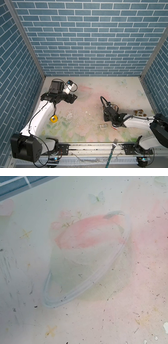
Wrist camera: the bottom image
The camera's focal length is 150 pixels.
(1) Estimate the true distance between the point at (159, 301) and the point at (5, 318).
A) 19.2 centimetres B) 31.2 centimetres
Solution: B
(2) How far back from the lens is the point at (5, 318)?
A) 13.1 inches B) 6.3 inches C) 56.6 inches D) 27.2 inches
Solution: A
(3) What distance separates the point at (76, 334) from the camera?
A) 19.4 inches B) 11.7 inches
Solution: B
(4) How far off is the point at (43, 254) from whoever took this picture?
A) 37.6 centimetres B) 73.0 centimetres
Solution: A
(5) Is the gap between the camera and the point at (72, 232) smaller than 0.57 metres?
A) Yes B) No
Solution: A
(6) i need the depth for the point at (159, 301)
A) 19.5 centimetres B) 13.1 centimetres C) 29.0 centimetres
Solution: C
